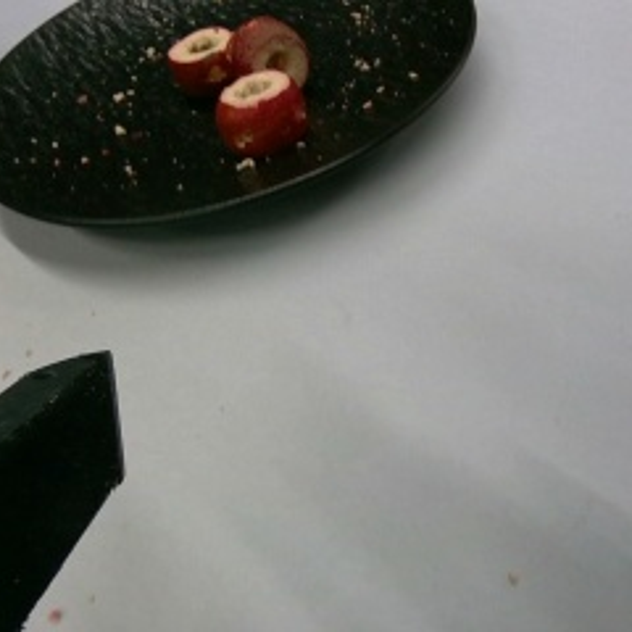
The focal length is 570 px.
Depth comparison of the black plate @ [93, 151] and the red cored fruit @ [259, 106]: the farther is the black plate.
